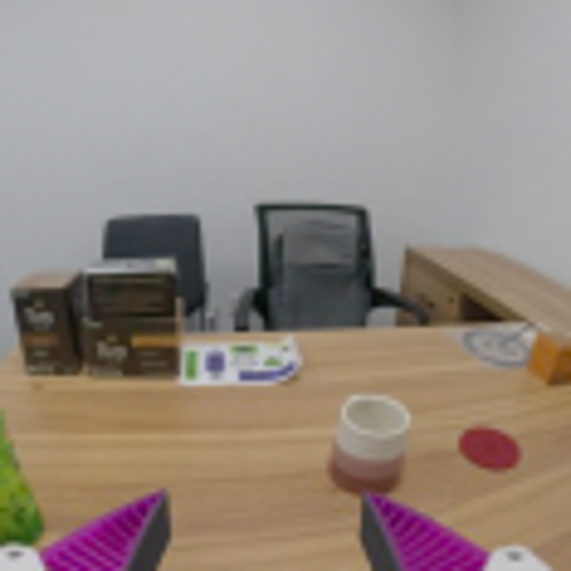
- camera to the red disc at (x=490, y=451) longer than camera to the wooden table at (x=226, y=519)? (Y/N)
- Y
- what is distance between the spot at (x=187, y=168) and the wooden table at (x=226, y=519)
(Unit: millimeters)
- ~1590 mm
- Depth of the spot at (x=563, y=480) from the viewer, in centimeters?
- ~40.4 cm
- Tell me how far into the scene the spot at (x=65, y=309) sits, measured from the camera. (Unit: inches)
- ~22.3 in
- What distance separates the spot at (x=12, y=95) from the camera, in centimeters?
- ~145.0 cm
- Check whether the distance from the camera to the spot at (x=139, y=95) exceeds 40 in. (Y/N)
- Y
